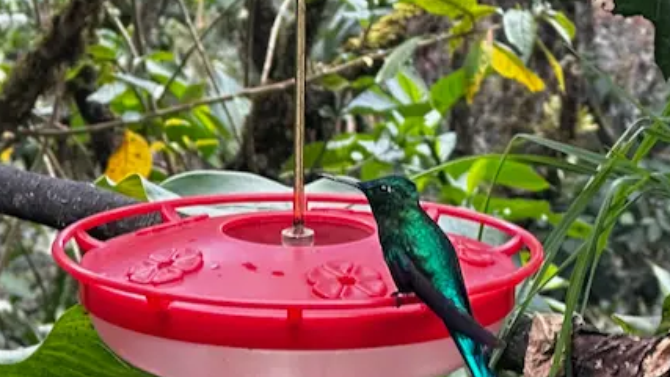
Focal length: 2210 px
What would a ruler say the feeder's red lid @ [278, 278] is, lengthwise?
about 0.197 m
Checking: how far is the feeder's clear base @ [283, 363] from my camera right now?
about 0.891 m
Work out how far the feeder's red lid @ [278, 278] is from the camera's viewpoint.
about 0.911 m
